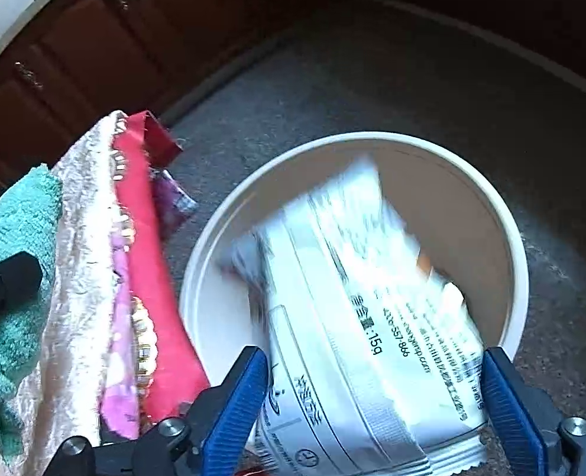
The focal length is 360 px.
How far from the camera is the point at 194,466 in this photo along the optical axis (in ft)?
0.220

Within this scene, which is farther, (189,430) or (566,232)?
(566,232)

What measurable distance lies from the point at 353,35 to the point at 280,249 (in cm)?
134.6

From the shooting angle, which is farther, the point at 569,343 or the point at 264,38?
the point at 264,38

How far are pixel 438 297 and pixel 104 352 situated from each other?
0.167 metres

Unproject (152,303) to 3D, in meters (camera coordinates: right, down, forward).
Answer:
(-0.098, 0.043, 0.236)

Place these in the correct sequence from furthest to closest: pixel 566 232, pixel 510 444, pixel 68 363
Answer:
1. pixel 566 232
2. pixel 68 363
3. pixel 510 444

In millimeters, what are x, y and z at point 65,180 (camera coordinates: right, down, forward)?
(-254, -65, 344)

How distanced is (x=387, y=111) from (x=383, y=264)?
0.933m

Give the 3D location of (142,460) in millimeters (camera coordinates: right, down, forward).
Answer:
(-36, 48, 66)

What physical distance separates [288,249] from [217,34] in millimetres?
1378

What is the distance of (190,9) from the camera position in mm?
1102

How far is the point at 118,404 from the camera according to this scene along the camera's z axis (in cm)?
15.0

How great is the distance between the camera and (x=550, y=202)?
2.064ft

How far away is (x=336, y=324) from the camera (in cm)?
10.8

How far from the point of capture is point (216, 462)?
72mm

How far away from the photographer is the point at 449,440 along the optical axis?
8.8cm

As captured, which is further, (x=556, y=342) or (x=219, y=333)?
(x=556, y=342)

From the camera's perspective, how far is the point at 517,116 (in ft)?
2.499

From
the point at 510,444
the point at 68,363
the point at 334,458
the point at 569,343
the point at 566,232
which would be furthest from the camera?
the point at 566,232

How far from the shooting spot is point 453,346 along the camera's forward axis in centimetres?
9.8

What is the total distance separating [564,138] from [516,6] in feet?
1.340

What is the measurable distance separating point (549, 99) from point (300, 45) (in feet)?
3.118
